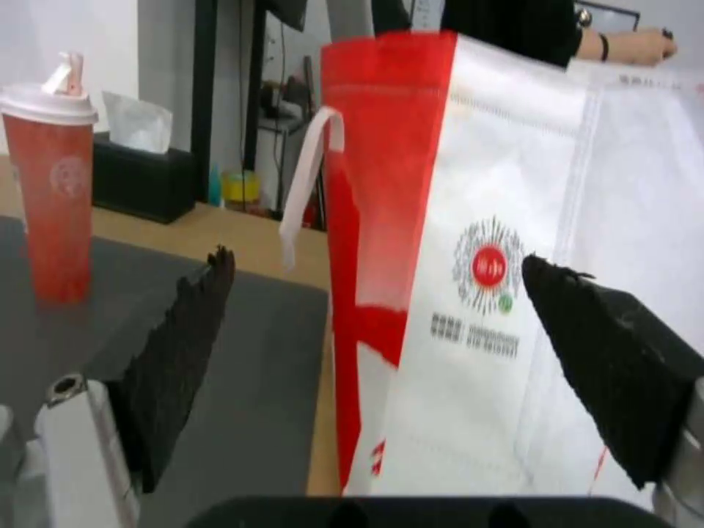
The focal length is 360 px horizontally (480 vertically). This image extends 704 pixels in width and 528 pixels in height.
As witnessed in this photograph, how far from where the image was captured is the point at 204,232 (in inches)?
28.68

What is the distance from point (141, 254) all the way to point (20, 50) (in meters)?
0.53

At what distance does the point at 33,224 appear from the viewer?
0.41 meters

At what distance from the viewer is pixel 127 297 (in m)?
0.50

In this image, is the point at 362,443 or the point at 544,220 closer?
the point at 544,220

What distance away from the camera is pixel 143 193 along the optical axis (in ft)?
2.32

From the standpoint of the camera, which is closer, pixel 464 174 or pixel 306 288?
pixel 464 174

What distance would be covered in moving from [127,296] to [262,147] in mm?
1355

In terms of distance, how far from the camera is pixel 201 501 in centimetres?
29.9

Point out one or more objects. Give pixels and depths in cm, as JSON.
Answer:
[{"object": "bag", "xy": [499, 292], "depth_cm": 21.9}, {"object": "cup", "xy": [51, 190], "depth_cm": 40.4}]

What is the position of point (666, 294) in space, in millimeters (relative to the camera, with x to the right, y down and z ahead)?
(178, 13, 199)

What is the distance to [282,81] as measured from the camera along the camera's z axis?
8.016 ft

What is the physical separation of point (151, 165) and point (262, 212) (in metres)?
0.47

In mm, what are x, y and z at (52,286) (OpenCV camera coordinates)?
(-372, 22, 439)

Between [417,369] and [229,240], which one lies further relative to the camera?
[229,240]

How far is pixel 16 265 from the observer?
0.50 meters

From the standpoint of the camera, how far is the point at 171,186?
0.72 meters

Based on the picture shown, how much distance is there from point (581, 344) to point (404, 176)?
0.14m
